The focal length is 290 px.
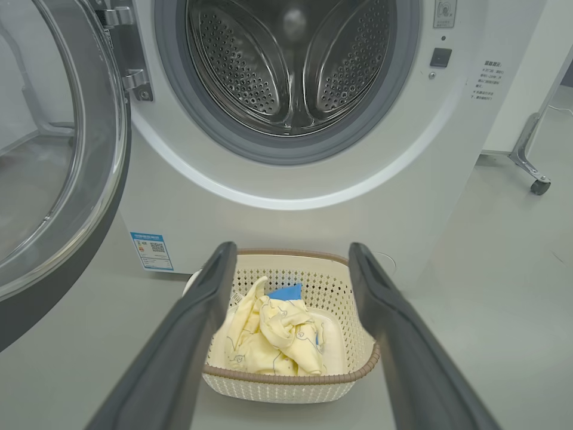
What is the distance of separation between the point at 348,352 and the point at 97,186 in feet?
1.477

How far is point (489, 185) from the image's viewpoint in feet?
3.339

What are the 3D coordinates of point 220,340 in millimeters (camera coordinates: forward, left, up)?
(493, 110, -209)

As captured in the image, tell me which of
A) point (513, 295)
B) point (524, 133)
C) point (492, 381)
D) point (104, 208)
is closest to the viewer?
point (104, 208)

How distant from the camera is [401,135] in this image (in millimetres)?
416

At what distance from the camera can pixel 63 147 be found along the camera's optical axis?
30.2 cm

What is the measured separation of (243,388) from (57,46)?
0.440 meters

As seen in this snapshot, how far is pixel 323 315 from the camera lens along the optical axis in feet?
1.911

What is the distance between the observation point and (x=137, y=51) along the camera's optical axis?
0.361m

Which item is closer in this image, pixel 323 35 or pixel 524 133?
pixel 323 35

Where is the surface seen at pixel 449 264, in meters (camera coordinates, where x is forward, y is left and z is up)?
(0.713, -0.398, -0.122)

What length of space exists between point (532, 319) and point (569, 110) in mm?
2041

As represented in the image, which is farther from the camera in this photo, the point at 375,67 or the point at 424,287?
the point at 424,287

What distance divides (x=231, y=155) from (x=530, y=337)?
2.204ft

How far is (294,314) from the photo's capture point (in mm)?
473

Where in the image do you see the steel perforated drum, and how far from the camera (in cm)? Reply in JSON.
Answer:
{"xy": [295, 65], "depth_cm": 39.8}

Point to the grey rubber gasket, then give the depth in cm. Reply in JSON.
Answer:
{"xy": [292, 151], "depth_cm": 45.1}

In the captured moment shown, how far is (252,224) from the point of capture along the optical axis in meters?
0.524

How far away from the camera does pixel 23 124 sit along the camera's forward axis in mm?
277
